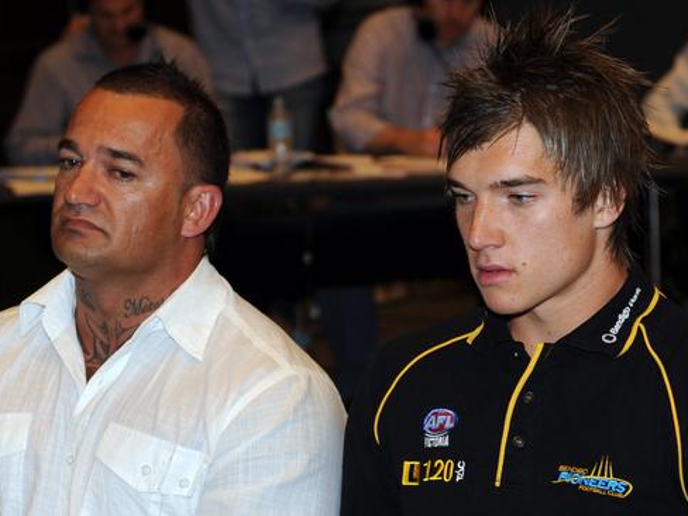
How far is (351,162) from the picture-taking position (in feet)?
30.6

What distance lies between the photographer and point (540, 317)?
384cm

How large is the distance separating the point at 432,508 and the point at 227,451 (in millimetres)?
382

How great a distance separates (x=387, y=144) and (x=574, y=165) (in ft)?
19.8

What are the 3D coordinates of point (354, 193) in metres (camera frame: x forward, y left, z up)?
(8.98, -0.04, 0.22)

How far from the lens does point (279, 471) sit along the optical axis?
13.2 feet

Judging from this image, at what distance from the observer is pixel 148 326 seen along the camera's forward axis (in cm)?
436

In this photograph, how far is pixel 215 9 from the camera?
11101mm

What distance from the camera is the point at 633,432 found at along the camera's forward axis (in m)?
3.58

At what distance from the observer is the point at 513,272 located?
371cm

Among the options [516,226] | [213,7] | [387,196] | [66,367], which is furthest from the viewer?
[213,7]

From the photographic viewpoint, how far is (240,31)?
10.9 meters

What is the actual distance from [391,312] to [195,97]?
713 cm

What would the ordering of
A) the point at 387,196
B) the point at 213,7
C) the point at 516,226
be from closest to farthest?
the point at 516,226, the point at 387,196, the point at 213,7

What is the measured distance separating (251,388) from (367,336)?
5.91 meters

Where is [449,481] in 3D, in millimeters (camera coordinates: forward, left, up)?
(3806, -156, -331)

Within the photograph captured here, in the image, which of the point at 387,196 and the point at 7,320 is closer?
the point at 7,320

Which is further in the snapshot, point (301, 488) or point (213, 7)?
point (213, 7)

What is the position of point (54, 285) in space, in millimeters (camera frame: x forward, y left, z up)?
(4636, 523, -50)

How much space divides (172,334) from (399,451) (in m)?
0.56

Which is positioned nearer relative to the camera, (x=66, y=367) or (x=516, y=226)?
(x=516, y=226)

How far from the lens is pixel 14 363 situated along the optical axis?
14.9 feet

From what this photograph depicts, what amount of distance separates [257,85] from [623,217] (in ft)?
23.0
